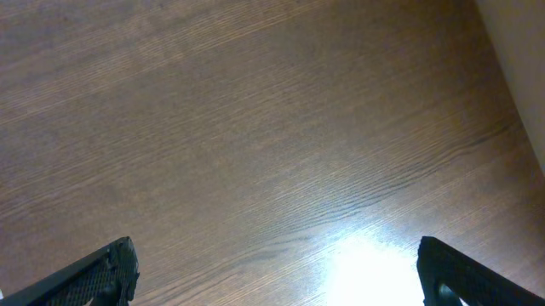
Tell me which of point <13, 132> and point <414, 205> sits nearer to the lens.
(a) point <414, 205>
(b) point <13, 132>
b
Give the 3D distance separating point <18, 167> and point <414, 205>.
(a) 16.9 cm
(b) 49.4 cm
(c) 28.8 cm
b
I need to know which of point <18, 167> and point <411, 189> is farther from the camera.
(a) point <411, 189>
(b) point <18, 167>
a
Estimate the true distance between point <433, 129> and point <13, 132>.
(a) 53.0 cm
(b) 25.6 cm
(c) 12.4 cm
a
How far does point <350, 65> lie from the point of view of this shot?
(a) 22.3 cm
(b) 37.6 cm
b
